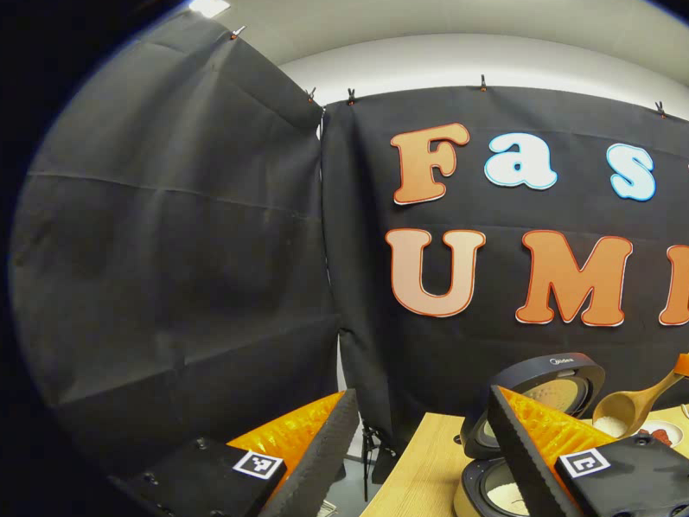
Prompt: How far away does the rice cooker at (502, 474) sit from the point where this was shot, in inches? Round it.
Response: 11in.

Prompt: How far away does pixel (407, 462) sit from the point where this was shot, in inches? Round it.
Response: 20in.

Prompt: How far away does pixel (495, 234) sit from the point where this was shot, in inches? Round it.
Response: 29in.

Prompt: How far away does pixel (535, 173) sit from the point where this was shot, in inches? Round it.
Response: 26in.

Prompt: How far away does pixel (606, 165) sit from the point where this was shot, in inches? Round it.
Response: 21in.

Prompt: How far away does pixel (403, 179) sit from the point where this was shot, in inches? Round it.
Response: 35in.

